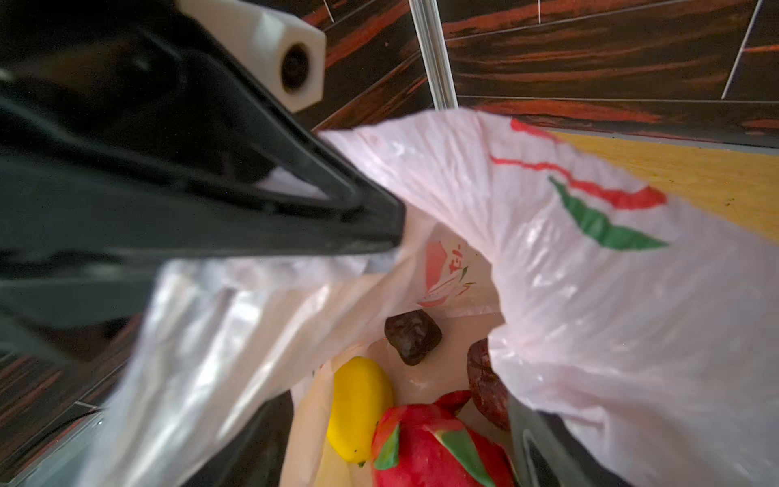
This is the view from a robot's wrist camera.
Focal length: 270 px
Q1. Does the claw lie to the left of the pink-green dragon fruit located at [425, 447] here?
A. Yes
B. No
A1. A.

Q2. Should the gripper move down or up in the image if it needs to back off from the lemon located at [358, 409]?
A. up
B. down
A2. A.

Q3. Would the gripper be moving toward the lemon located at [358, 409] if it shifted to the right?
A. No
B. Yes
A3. A.

